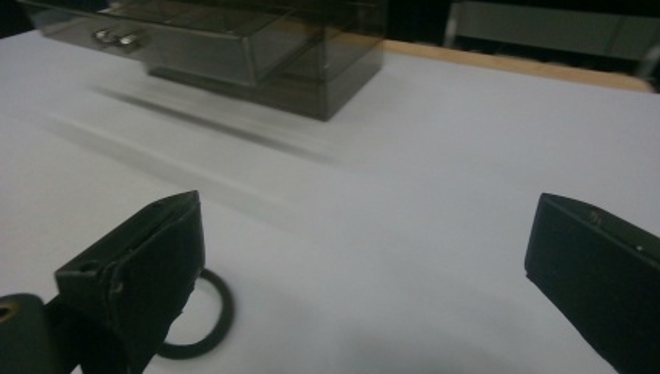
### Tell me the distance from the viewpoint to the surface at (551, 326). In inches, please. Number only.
6.4

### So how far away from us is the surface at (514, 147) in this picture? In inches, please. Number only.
10.5

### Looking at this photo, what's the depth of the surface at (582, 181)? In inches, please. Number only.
9.3

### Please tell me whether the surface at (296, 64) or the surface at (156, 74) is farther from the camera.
surface at (156, 74)

